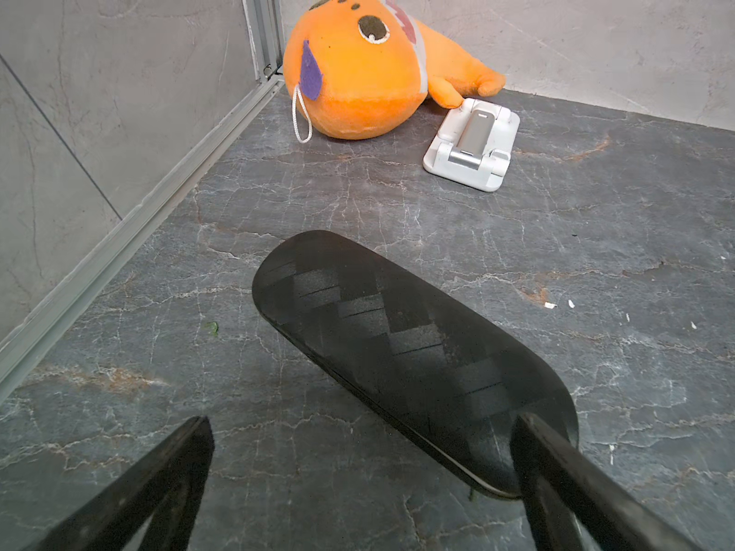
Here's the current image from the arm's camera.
1. How far does the camera sit from the point at (302, 361), in mm? A rough figure will do. Just the number.
165
2. How far does the camera sit from the point at (325, 223), in mm? A rough figure will do. Just the number.
218
3. How far does the camera sit from the point at (343, 216), in mm? A rough figure will do. Just the number.
223
4. How far does the camera sit from the point at (157, 296), in mm? A rough figure will do. Just the number.
180
5. How far does the camera sit from the point at (413, 165), in mm? A rough figure will do. Just the number.
259
